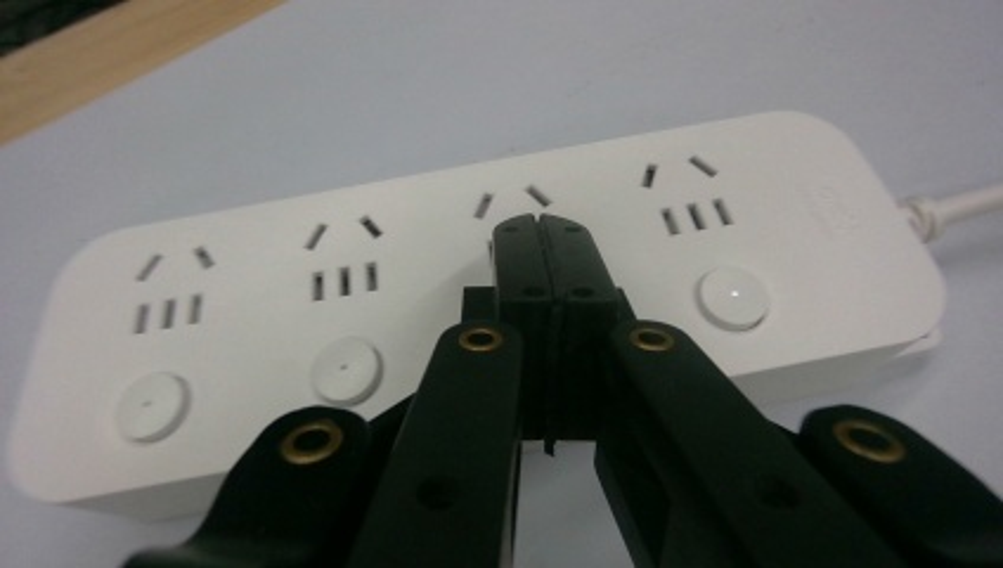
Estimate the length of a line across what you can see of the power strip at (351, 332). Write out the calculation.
Actual size: about 22.8 cm
Edges: (23, 398), (959, 213)
Apparent size = sqrt((959 - 23)^2 + (398 - 213)^2) = 954 px
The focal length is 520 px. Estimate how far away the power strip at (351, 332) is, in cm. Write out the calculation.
Distance = focal length * actual size / apparent size = 520 * 22.8 / 954 = 12.4 cm
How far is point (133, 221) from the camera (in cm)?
17.7
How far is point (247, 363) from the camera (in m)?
0.11
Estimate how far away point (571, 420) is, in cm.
8.8
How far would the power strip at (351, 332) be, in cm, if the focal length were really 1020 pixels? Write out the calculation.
Distance = focal length * actual size / apparent size = 1020 * 22.8 / 954 = 24.4 cm
